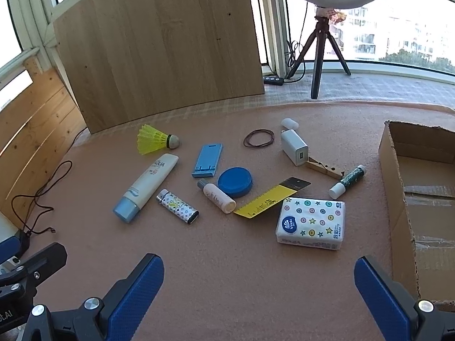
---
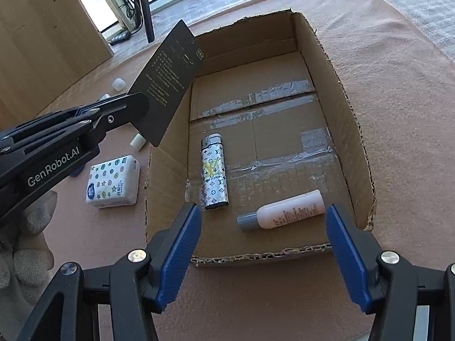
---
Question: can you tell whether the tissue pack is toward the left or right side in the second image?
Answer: Left.

